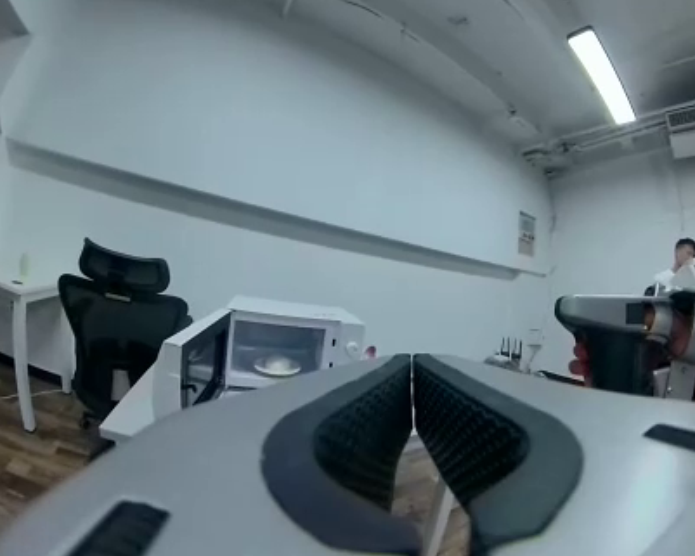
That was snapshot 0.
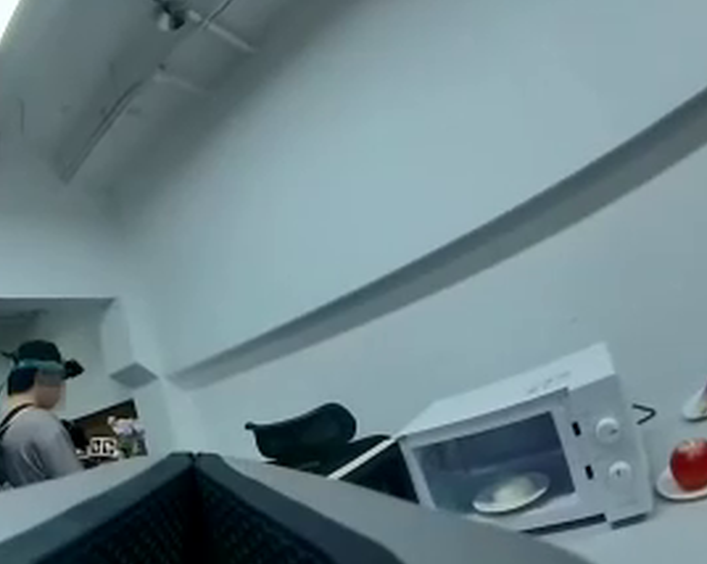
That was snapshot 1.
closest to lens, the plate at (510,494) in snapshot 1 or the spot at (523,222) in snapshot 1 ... plate at (510,494) in snapshot 1
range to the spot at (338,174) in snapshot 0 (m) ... 1.83
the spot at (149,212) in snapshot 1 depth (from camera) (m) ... 2.56
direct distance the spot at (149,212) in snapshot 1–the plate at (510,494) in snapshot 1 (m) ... 2.68
